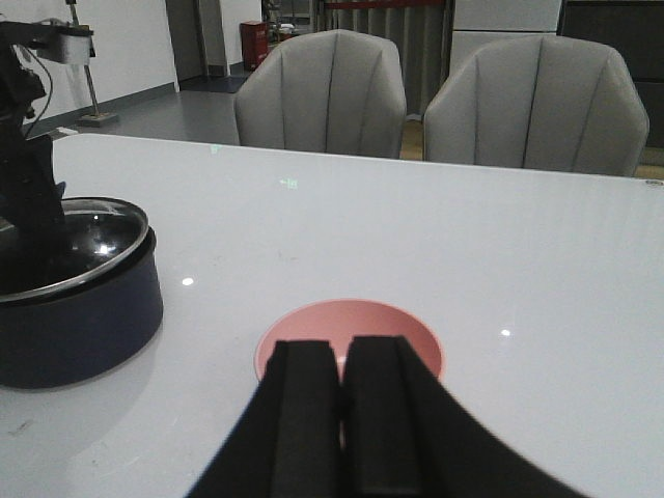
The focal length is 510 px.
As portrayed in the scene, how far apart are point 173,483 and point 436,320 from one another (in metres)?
0.273

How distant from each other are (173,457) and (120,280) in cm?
14.0

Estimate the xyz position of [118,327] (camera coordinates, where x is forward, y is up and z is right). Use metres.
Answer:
(0.425, -0.075, -0.174)

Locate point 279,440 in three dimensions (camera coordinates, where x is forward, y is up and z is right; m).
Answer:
(0.083, -0.033, -0.008)

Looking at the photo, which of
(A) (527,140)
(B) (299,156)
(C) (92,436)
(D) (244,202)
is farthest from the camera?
(A) (527,140)

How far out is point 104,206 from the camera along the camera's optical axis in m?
0.503

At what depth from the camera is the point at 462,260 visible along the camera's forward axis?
600mm

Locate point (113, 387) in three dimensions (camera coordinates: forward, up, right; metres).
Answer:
(0.424, -0.124, -0.177)

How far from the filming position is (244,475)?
0.238 feet

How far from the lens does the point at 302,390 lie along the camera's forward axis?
0.095 metres

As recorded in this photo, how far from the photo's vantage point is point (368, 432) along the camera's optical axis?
3.44 inches

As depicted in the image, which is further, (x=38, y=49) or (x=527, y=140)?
(x=527, y=140)

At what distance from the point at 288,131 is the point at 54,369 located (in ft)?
3.769

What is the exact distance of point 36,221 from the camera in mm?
428

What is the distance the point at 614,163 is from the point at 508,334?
83.1 cm

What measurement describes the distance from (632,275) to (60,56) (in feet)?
1.932

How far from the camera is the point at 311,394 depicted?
0.309 feet

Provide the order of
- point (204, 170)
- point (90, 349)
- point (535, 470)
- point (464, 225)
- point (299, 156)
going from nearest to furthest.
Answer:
point (535, 470)
point (90, 349)
point (464, 225)
point (204, 170)
point (299, 156)

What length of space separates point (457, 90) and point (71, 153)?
0.865 metres

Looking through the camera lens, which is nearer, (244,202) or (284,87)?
(244,202)

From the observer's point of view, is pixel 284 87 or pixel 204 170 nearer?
pixel 204 170

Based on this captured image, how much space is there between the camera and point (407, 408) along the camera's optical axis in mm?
93

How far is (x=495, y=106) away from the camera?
126.4 cm
